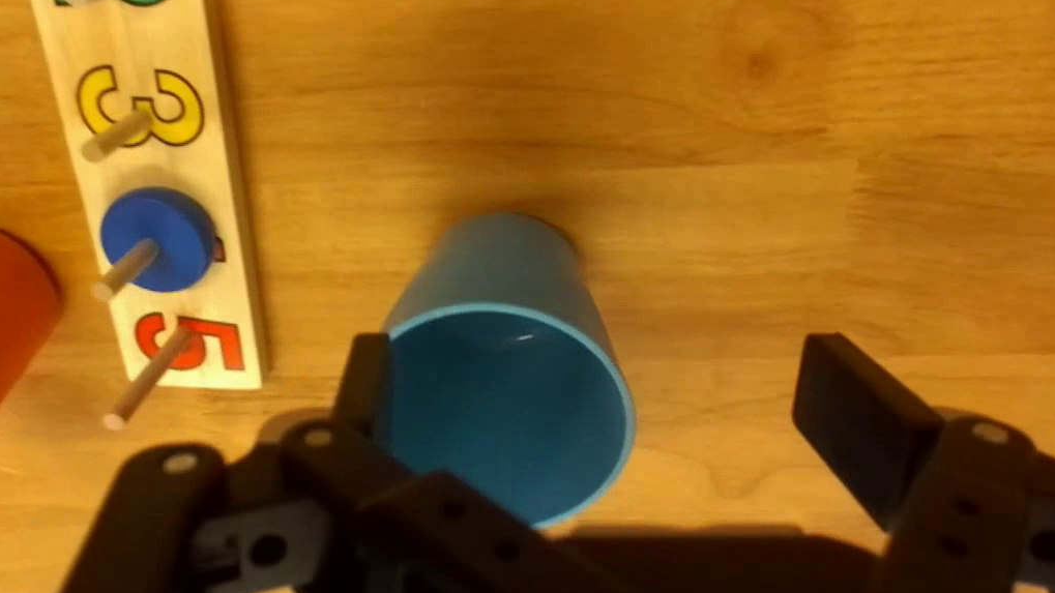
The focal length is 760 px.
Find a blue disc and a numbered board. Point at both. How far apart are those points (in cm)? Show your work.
Blue disc: at (155, 214), depth: about 25.4 cm
Numbered board: at (133, 52), depth: about 24.0 cm
Offset across the image: about 5.0 cm
Depth offset = 25.4 - 24.0 = 1.4 cm
Straight-line distance = sqrt(offset across the image^2 + depth offset^2) = sqrt(5.0^2 + 1.4^2) = 5.2 cm
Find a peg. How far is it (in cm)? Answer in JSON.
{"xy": [178, 342], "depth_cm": 28.1}
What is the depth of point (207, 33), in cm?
23.6
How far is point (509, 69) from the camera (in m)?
0.244
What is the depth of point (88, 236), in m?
0.288
